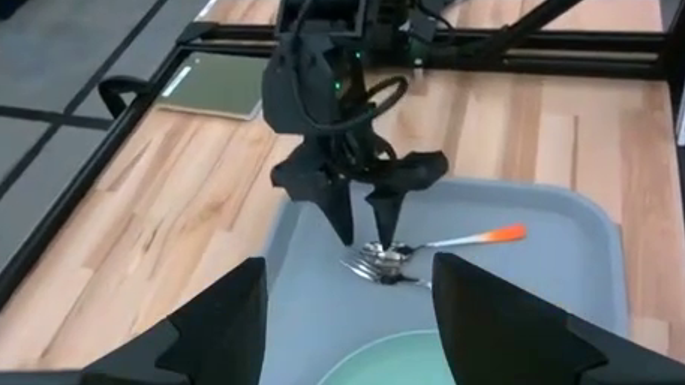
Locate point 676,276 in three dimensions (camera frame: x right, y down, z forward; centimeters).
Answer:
(31.4, 7.9, 48.2)

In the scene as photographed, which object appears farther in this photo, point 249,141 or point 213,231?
point 249,141

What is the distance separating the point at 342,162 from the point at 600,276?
0.902ft

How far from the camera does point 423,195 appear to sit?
56.8 centimetres

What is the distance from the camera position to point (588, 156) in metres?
0.583

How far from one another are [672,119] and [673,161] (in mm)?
67

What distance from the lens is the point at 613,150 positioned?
58.4 centimetres

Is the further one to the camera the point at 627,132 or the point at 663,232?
the point at 627,132

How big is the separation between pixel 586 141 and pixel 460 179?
6.52 inches

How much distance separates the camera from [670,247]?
0.500 meters

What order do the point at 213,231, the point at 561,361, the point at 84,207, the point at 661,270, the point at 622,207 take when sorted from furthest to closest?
1. the point at 84,207
2. the point at 213,231
3. the point at 622,207
4. the point at 661,270
5. the point at 561,361

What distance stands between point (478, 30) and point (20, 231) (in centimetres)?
185.1

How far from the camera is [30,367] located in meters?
0.512

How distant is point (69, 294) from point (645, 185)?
2.206ft

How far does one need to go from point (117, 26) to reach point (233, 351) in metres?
3.037

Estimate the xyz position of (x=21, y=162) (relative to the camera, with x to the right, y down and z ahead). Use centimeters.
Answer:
(-143.0, -13.4, 203.8)

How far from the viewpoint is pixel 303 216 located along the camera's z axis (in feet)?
1.918

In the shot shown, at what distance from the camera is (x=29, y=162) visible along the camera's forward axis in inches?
79.81

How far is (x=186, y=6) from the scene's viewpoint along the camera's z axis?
2.661 meters

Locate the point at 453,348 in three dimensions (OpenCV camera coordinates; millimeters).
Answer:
(21, 30, 96)

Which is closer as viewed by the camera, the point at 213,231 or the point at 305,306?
the point at 305,306

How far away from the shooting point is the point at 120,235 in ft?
2.001

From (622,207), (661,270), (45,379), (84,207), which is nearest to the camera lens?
(45,379)
